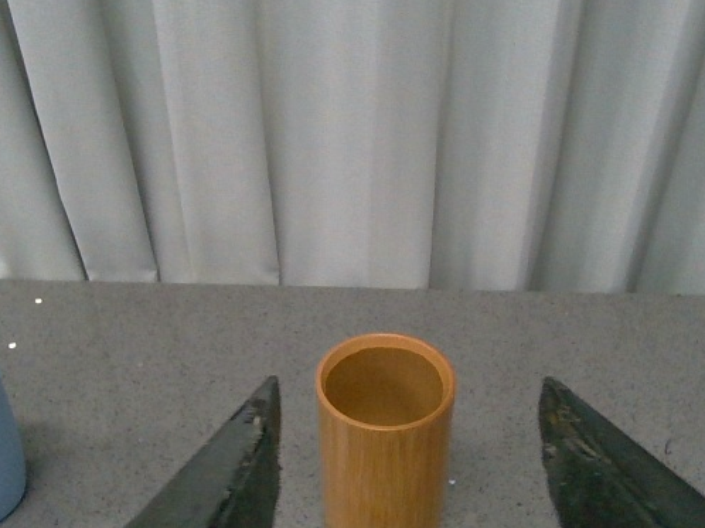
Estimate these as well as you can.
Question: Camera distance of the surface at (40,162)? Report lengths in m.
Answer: 0.575 meters

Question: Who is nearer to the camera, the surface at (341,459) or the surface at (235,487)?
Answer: The surface at (235,487)

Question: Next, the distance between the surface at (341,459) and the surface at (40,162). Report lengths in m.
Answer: 0.459 meters

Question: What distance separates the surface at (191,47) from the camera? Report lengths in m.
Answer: 0.500 meters

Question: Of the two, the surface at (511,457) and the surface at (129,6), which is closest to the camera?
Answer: The surface at (511,457)

